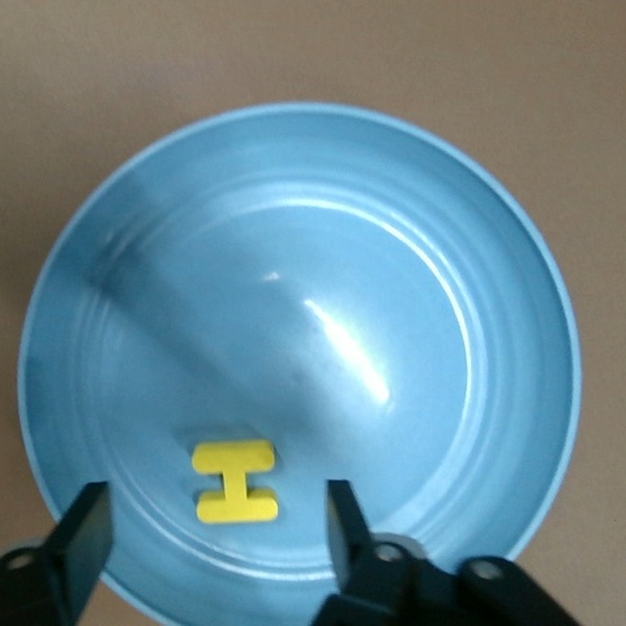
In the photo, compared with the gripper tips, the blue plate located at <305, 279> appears higher.
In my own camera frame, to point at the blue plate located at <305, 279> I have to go up.
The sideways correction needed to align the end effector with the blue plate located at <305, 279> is 0.032 m right.
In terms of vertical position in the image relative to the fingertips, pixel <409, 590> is further down.
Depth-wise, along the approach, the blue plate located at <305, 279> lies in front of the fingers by 0.038 m.
